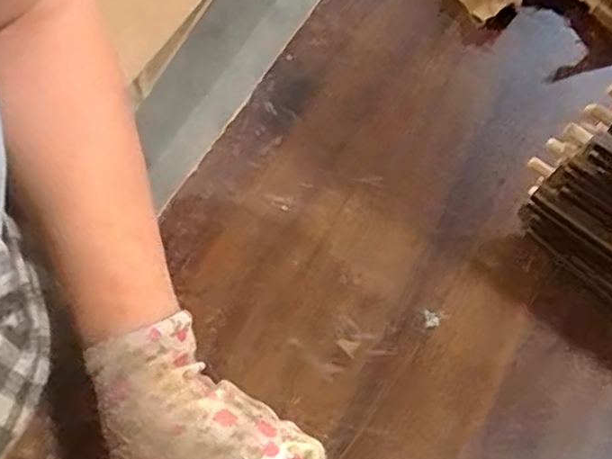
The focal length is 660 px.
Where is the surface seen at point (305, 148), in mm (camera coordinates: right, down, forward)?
(0, -58, 476)

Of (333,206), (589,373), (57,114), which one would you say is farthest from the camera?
(333,206)

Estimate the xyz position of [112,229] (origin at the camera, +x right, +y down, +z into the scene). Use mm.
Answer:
(-98, 0, 342)

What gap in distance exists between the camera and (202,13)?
72.12 inches

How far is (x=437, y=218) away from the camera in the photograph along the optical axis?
0.443 metres

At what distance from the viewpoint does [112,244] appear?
34.1 centimetres

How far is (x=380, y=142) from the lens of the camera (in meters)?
0.482

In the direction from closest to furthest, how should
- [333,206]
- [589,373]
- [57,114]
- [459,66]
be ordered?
1. [57,114]
2. [589,373]
3. [333,206]
4. [459,66]

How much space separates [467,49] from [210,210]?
24.1 cm

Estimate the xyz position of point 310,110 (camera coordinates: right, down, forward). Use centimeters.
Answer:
(0.4, -8.8, 49.4)

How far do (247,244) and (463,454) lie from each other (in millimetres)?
187

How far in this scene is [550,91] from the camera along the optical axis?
49.7cm

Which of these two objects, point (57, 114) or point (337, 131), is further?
point (337, 131)

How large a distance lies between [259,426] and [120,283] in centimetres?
10.1

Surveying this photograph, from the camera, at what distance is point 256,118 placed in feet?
1.602

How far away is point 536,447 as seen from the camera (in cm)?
36.4

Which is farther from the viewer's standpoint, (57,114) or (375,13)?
(375,13)

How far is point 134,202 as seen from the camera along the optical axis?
353 mm

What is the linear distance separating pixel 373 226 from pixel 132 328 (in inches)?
6.93

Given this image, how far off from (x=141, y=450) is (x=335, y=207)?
20.5 cm

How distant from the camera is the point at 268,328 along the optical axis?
0.403 m

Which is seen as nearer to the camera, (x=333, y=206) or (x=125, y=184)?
(x=125, y=184)

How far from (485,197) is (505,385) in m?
0.131
